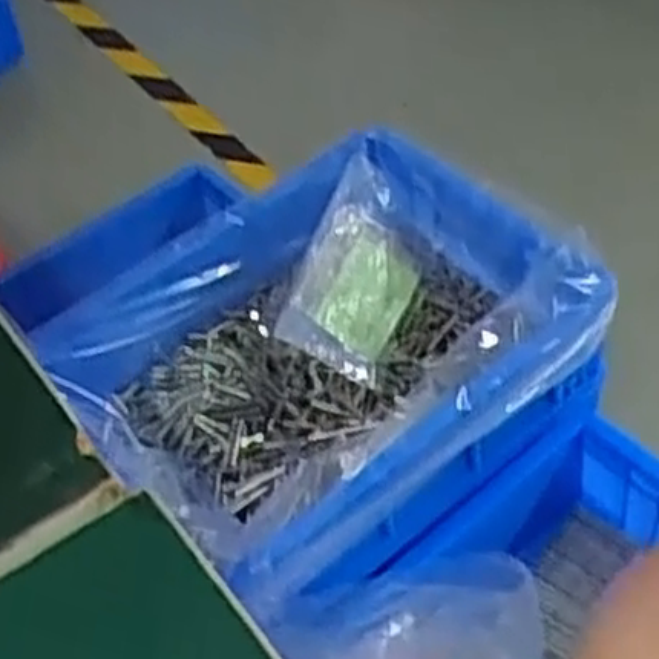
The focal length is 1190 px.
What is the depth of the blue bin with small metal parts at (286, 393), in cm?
97.2
